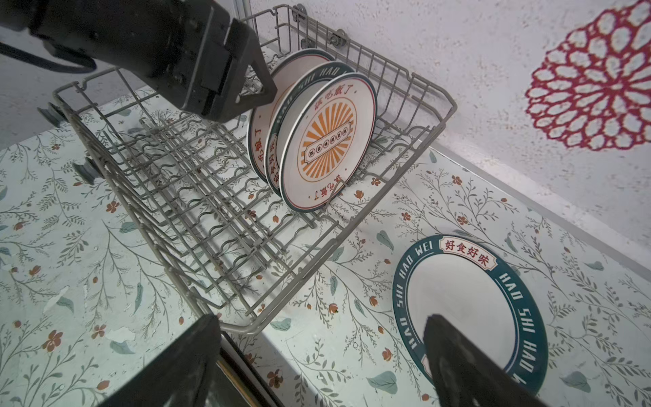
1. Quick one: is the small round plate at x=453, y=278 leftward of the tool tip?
No
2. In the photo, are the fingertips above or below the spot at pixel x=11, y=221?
The fingertips appear below the spot at pixel x=11, y=221 in the photo.
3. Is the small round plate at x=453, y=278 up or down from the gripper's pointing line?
It's down in the gripper's frame.
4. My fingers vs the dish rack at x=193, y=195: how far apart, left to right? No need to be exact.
8 in to the left or so.
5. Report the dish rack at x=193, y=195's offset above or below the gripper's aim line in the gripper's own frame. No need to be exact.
Shift 3 in down.
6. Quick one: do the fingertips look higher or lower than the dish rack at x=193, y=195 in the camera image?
The fingertips are lower in the camera image.
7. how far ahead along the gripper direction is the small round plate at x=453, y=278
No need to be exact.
Roughly 7 in.
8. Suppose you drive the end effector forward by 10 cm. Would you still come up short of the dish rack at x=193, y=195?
Yes
